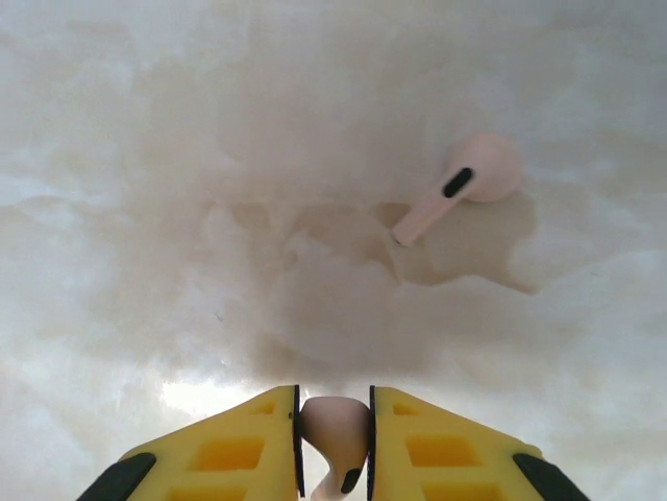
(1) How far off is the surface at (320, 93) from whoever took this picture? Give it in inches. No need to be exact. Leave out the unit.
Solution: 4
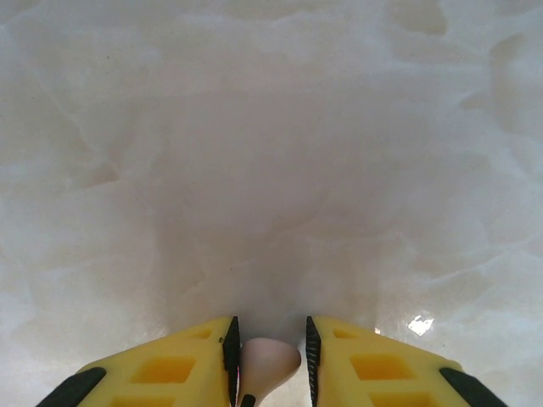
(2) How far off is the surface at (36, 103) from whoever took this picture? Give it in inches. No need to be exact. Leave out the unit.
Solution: 3
